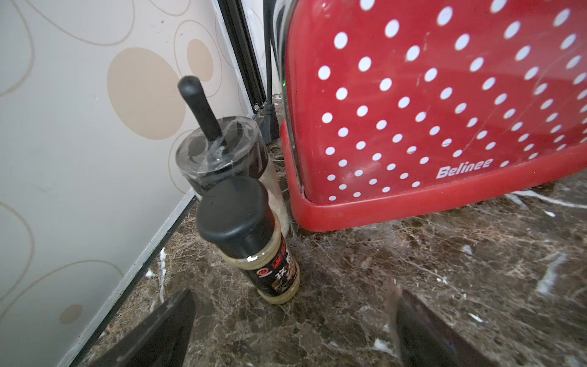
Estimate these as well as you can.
[INFO] the small spice bottle seen at x=237, y=222 depth along approach from the gripper tips: 0.020 metres
[INFO] gripper aim correction toward the small spice bottle seen at x=237, y=222: 0.027 metres to the left; 0.026 metres up
